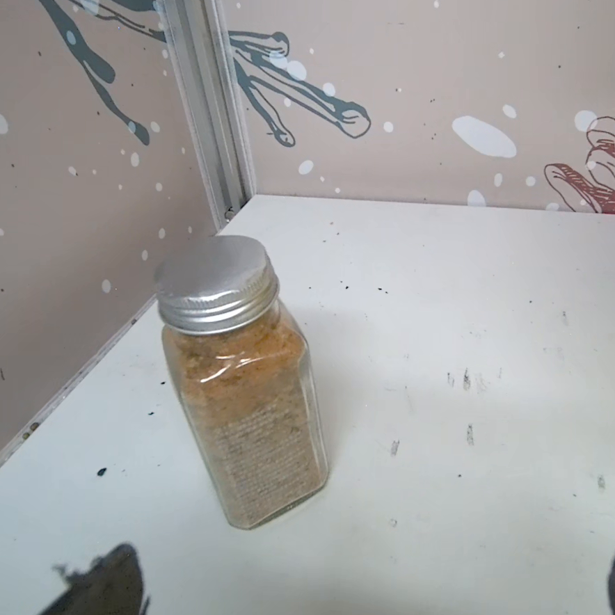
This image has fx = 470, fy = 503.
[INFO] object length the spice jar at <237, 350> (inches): 4.6
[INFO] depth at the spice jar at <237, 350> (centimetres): 16.7
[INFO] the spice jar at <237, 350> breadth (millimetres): 48
